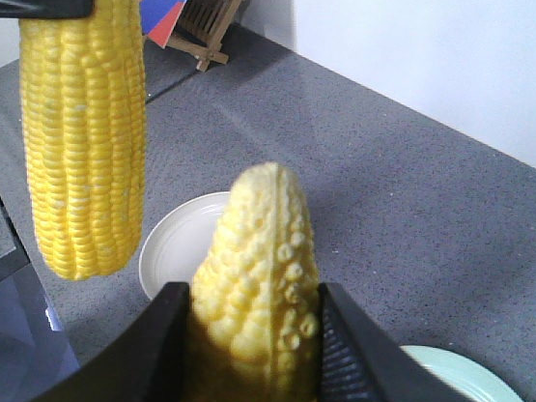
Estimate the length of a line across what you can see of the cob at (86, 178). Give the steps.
Actual span ≈ 11.0 cm
Opposite edges: (79, 19), (91, 275)
Span in pixels = √((91 - 79)² + (275 - 19)²) = 256 px
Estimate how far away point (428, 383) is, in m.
0.077
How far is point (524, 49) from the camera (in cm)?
54.7
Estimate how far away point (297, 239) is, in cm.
10.8
